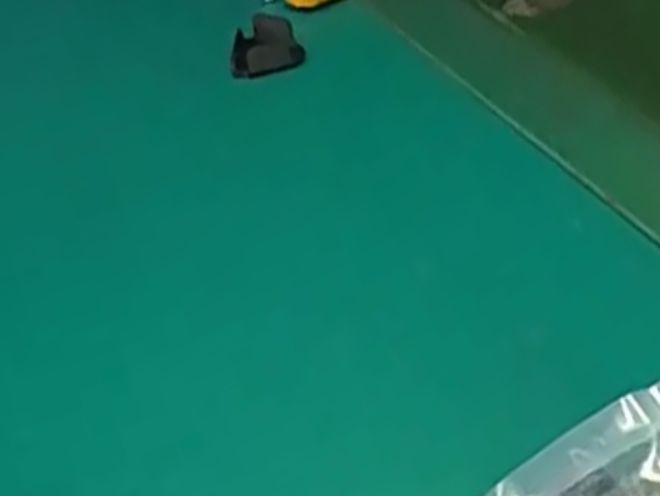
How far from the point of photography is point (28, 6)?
2.662ft

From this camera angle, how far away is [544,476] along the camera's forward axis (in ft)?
1.089

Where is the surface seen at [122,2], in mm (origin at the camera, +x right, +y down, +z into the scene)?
(-177, -209, 888)

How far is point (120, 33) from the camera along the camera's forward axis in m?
0.922

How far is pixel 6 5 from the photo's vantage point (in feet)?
2.631

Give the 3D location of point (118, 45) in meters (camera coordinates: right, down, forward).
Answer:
(-0.187, -0.179, 0.925)

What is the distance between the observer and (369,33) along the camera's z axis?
23.38 inches

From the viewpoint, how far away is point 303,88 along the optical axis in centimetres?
57.4

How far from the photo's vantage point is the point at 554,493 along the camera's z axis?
329 millimetres

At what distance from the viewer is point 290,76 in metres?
0.569

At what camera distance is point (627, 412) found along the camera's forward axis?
1.051ft
